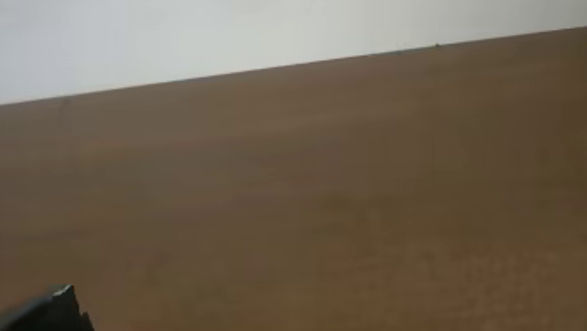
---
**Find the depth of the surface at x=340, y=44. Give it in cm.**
61.5 cm.

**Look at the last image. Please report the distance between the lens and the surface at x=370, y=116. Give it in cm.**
49.8 cm.

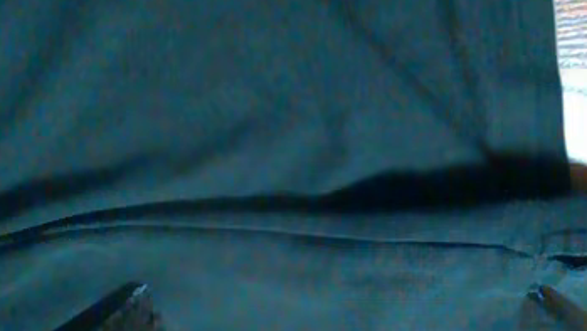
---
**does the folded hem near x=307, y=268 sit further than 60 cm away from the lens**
No.

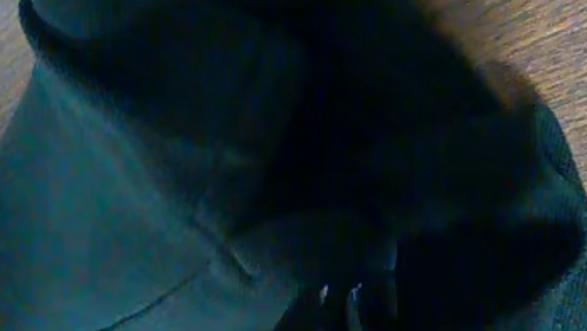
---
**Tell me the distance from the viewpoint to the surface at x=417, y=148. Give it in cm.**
11.1 cm.

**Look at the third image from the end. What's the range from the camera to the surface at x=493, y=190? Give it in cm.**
38.2 cm.

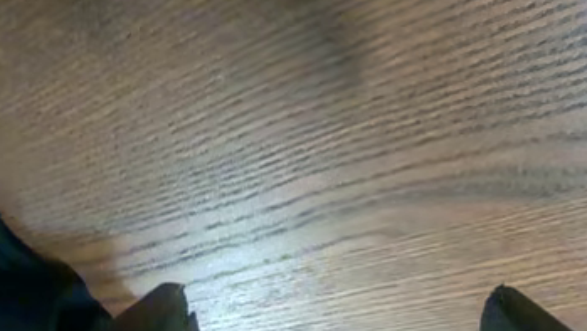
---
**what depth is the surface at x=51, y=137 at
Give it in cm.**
17.1 cm.

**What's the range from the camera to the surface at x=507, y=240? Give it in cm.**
14.6 cm.

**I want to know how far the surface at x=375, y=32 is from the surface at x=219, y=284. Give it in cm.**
10.9 cm.

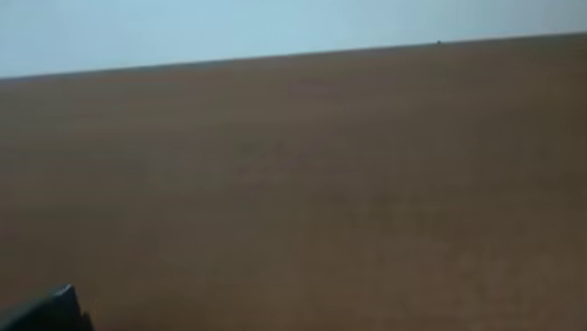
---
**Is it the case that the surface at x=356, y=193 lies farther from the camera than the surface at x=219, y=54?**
No.

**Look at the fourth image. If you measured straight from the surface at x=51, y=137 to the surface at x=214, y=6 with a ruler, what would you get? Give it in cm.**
7.5 cm.

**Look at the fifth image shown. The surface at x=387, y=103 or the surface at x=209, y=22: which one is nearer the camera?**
The surface at x=387, y=103.

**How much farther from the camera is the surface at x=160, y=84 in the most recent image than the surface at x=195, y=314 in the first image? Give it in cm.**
25.9 cm.

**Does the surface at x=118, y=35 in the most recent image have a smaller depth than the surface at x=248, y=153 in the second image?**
No.

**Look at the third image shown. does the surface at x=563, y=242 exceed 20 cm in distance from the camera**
No.

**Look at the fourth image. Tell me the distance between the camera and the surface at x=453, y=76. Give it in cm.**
12.1 cm.

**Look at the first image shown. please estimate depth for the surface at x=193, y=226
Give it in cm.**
41.1 cm.

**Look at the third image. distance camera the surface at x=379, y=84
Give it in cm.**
11.2 cm.

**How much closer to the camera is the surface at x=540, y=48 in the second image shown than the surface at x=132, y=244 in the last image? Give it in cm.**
16.1 cm.

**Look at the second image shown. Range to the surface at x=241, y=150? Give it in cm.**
24.5 cm.

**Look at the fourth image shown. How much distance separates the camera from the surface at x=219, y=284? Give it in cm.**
19.1 cm.

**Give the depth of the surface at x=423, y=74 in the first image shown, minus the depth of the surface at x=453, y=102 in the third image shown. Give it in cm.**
44.3 cm.

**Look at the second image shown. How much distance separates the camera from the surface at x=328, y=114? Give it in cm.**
23.7 cm.

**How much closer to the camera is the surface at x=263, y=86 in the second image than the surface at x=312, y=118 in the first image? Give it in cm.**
27.7 cm.

